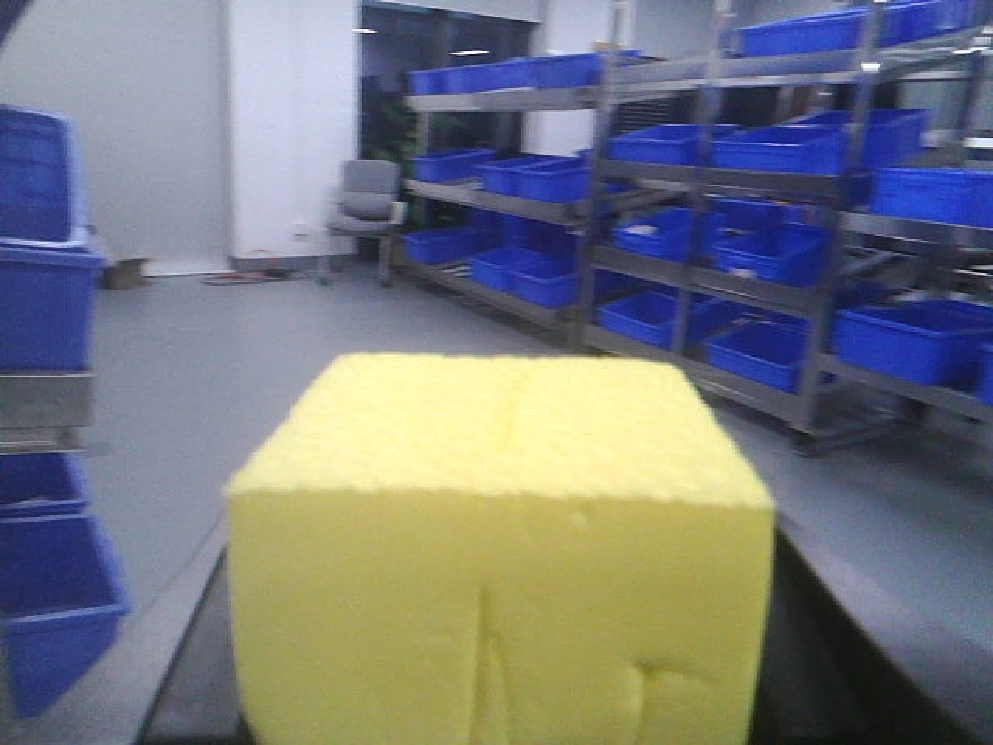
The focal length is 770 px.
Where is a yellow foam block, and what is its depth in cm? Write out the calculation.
Pixel: (503, 526)
Endpoints: (228, 548), (771, 548)
Span in the image = 771 - 228 = 543 px
Actual span: about 5.2 cm
Depth = focal length * actual span / span in the image = 770 * 5.2 / 543 = 7.4 cm
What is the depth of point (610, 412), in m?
0.09
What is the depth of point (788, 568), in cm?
9.5
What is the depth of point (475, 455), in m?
0.08
